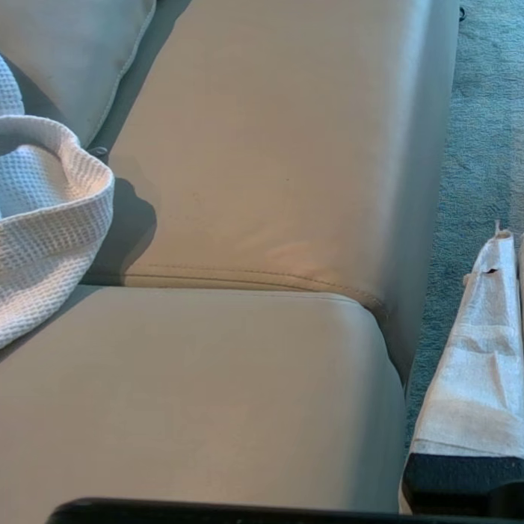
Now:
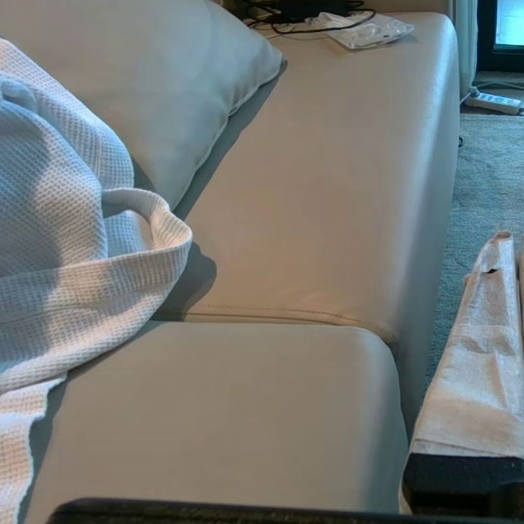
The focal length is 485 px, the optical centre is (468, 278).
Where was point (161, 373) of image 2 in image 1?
[94, 362]
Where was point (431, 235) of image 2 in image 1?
[425, 154]
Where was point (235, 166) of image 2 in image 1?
[170, 71]
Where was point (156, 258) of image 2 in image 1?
[66, 214]
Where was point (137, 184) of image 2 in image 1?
[29, 107]
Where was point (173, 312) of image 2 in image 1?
[109, 273]
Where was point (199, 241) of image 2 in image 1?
[132, 178]
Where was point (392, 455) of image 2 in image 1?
[380, 449]
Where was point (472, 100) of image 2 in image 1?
out of view
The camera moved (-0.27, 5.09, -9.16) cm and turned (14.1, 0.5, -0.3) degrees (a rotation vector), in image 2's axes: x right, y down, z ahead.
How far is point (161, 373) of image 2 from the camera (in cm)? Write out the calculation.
In image 1: (94, 362)
Lens distortion: small
With the camera's turn undone = (94, 362) rotated by (-14.1, -0.5, 0.3) degrees = (57, 492)
Parallax in y = 492 - 373 = 119 px
Pixels from centre = 492 - 278 = 214 px
Depth = (focal length × move down - pixels from centre × move ahead) / parallax = (485 × 5.09 - 214 × (-9.16)) / 119 = (2468.65 - (-1960.24)) / 119 = 4428.89 / 119 = 37.2 cm
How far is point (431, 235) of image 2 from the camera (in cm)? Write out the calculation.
In image 1: (425, 154)
Lens distortion: small
With the camera's turn undone = (425, 154) rotated by (-14.1, -0.5, 0.3) degrees = (422, 276)
Parallax in y = 276 - 235 = 41 px
Pixels from centre = 276 - 278 = -2 px
Depth = (focal length × move down - pixels from centre × move ahead) / parallax = (485 × 5.09 - (-2) × (-9.16)) / 41 = (2468.65 - 18.32) / 41 = 2450.33 / 41 = 59.8 cm
